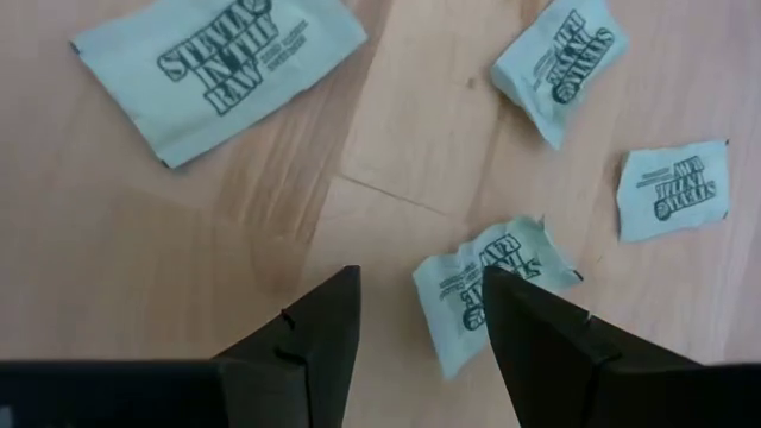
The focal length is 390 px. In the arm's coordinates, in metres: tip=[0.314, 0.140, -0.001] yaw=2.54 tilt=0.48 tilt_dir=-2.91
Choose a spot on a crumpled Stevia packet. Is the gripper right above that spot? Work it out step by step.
Crumpled Stevia packet: pixel (452, 306)
Spot straight below the gripper: (408, 275)
Offset right in the image ≈ 0.015 m
Offset up in the image ≈ -0.011 m
Image right, in the arm's axes = (cos(yaw), sin(yaw)) = (cos(2.54), sin(2.54)) = (-0.824, 0.566)
Image up, in the arm's axes = (-sin(yaw), cos(yaw)) = (-0.566, -0.824)
Move = offset right × image right + offset up × image up = 0.015 × (-0.824, 0.566) + (-0.011) × (-0.566, -0.824) = (-0.006, 0.018) m
New position = tip + move = (0.314, 0.140) + (-0.006, 0.018) = (0.308, 0.158) m
Distance to move = √((-0.006)² + 0.018²) = 0.019 m
Lined up (within 0.02 m)? 0.019 < 0.02, so yes
